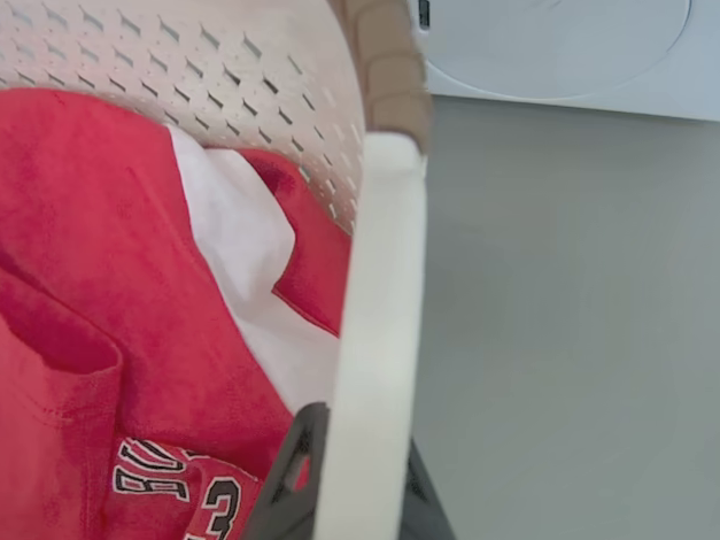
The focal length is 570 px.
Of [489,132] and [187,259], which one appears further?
[489,132]

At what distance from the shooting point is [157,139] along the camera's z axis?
0.19 m

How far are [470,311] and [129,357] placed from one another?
0.438 ft

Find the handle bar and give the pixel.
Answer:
(371, 308)

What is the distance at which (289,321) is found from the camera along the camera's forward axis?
0.19 metres

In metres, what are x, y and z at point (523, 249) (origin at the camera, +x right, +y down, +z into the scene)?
(0.066, -0.008, 0.234)

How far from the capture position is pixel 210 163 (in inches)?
7.40

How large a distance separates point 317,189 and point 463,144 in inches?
3.19

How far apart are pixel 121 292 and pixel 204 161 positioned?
5.0 cm

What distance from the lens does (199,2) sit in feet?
0.47

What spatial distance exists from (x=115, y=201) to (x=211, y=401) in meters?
0.07

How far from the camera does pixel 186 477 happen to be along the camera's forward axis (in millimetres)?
170

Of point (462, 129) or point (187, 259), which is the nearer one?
point (187, 259)

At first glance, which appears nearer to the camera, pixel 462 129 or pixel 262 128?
pixel 262 128

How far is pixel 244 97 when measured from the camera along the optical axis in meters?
0.17

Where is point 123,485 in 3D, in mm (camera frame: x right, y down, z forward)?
(-76, 68, 168)

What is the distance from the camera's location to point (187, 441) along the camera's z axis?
0.566 feet

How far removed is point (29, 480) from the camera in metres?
0.16

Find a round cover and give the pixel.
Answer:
(550, 2)
